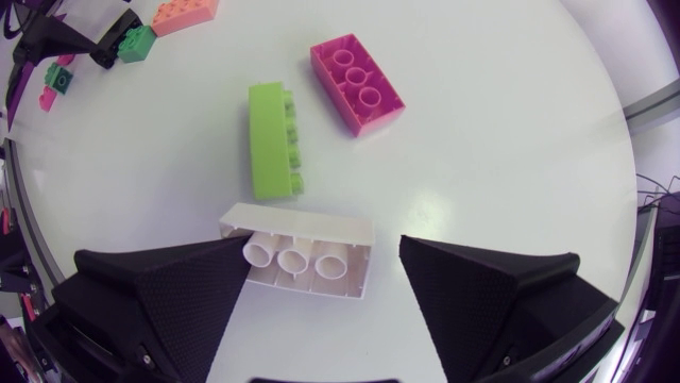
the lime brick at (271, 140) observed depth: 11.6 centimeters
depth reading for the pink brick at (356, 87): 13.4 centimeters
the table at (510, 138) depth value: 15.5 centimeters
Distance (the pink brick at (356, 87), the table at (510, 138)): 13.4 centimeters
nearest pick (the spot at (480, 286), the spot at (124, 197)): the spot at (480, 286)
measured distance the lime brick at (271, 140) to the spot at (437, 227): 11.3 centimeters
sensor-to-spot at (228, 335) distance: 12.7 centimeters
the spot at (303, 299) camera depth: 13.4 centimeters
